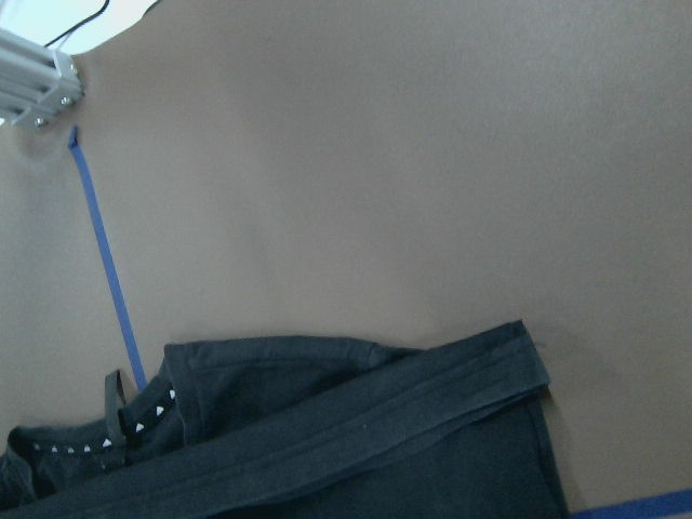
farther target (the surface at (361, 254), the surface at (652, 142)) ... The surface at (361, 254)
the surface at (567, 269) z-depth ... 247 millimetres
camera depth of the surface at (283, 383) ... 304 millimetres
